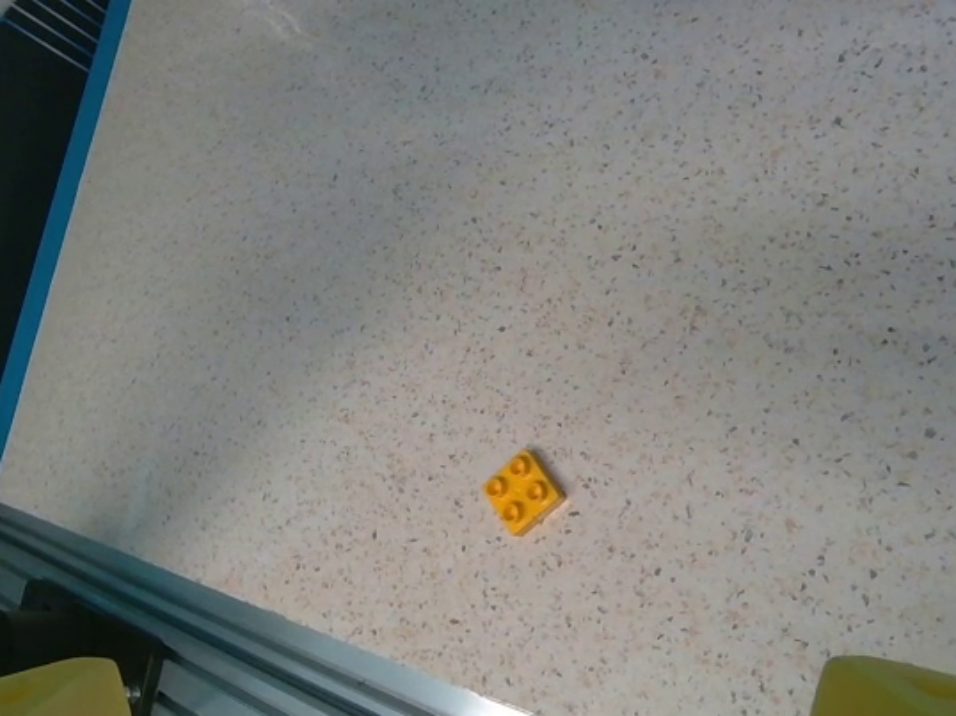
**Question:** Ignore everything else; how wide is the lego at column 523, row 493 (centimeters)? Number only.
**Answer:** 3.1

